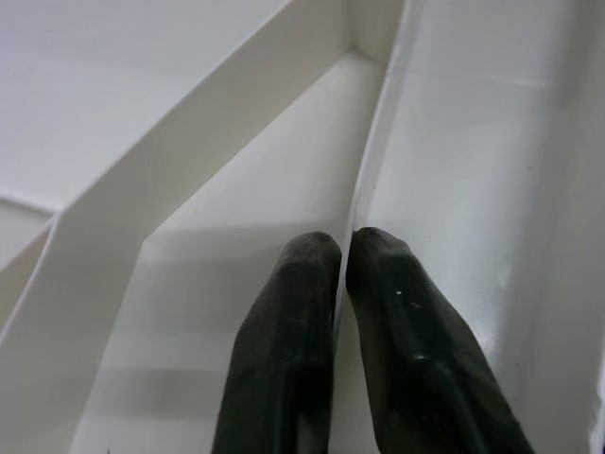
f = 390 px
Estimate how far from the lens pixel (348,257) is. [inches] 3.7 inches
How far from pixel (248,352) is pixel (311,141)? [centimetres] 9.4 centimetres
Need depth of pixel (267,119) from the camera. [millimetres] 141 millimetres
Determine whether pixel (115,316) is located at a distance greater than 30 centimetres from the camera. Nope
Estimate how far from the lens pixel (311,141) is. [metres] 0.139 metres
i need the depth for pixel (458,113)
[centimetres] 13.2 centimetres
